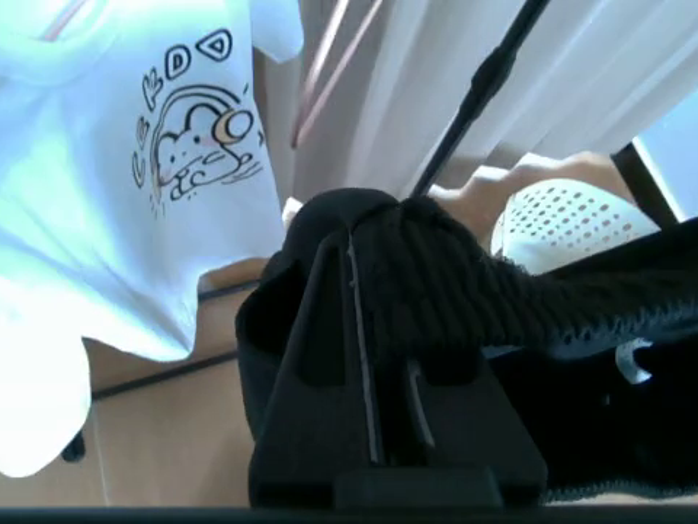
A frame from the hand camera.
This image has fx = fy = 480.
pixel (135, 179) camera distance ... 16.2 in
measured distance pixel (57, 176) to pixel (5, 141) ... 2.1 in
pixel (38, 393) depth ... 13.8 in
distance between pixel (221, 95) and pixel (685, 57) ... 47.5 in
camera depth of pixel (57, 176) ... 11.5 in
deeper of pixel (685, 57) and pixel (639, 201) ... Pixel (639, 201)
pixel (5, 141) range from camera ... 9.5 in
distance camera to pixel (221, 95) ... 19.1 in
